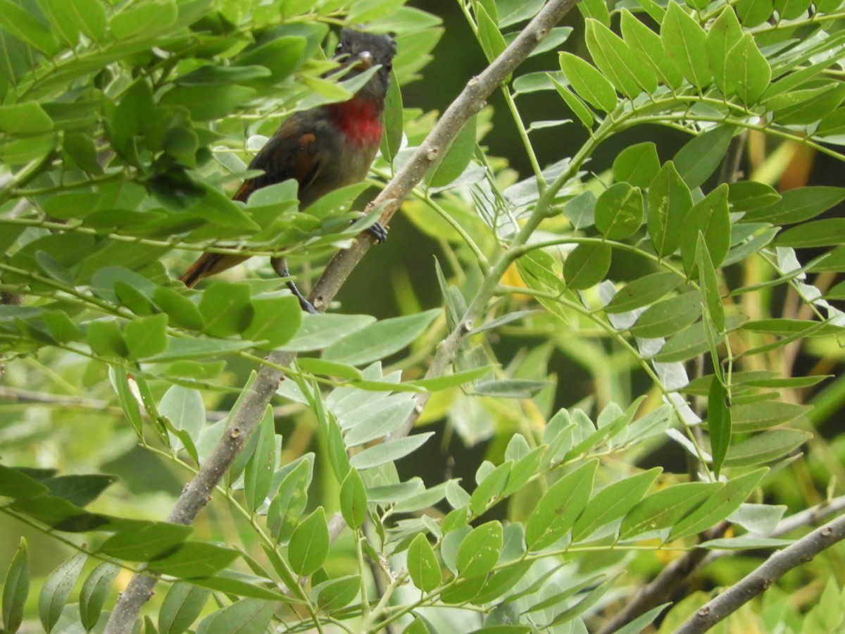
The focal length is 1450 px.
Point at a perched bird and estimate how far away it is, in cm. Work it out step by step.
Pixel: (321, 145)
Opposite edges: (191, 284), (392, 39)
Apparent span = sqrt((392 - 191)**2 + (284 - 39)**2) = 317 px
Physical span ~ 15.5 cm
Depth = focal length * physical span / apparent span = 1450 * 15.5 / 317 = 70.9 cm
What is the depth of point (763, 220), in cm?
50.5
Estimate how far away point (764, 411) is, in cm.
49.5
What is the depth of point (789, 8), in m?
0.50
